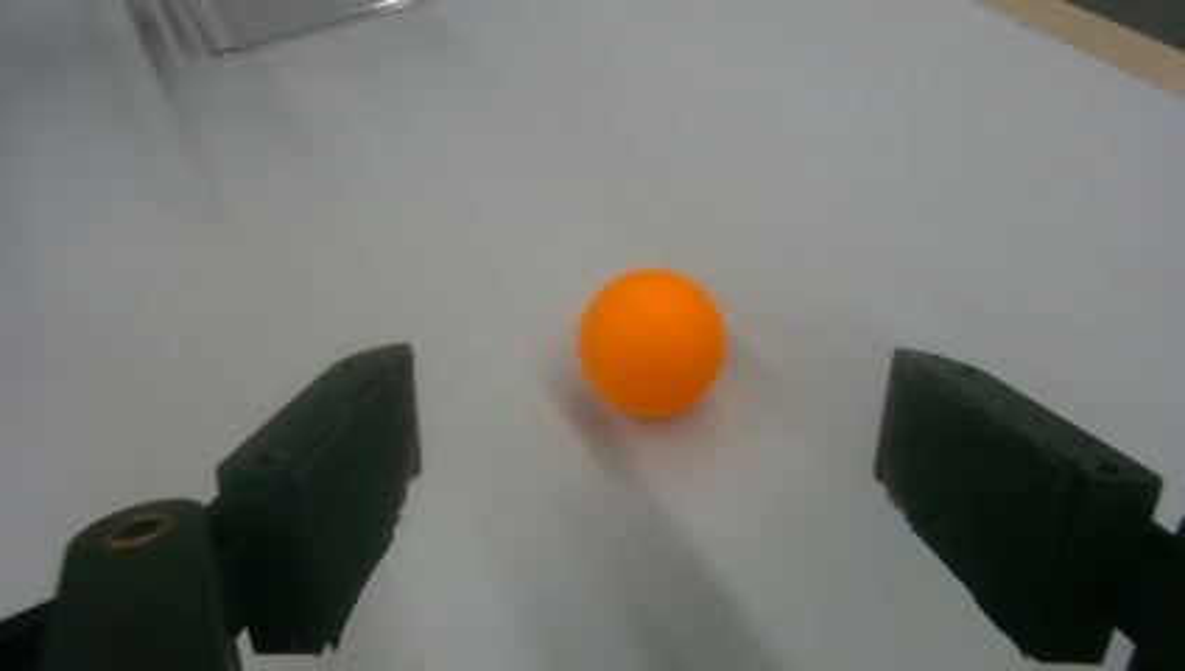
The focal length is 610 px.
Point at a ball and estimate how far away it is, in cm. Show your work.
Location: (649, 342)
Edge pixels: (653, 269), (653, 420)
Size in pixels = 420 - 269 = 151 px
Physical size ≈ 4.0 cm
Distance = focal length * physical size / size in pixels = 610 * 4.0 / 151 = 16.2 cm
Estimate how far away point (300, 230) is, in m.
0.223
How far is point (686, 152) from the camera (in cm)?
25.1
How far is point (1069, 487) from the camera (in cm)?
6.5
